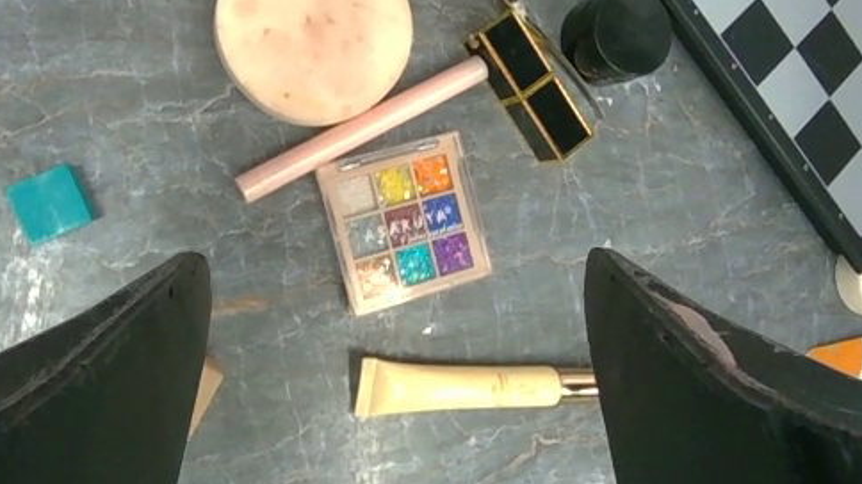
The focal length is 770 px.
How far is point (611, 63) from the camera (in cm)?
36.7
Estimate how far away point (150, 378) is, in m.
0.112
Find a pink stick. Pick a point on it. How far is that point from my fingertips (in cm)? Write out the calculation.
Where the fingertips would meet: at (393, 269), depth ≈ 14.9 cm
Pink stick: at (362, 129), depth ≈ 34.9 cm
Ahead = object depth − fingertip depth = 34.9 − 14.9 = 20.0 cm
Right of the fingertips ≈ -1.7 cm
Down from the fingertips ≈ -3.9 cm
Total distance = √(ahead² + right² + down²) = √(20.0² + (-1.7)² + (-3.9)²) = 20.4 cm
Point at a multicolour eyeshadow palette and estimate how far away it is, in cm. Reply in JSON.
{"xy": [403, 221], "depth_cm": 35.8}
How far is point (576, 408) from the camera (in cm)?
38.8
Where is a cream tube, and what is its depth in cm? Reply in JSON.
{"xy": [465, 387], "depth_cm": 35.4}
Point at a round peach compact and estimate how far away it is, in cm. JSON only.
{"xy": [314, 22], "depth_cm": 34.2}
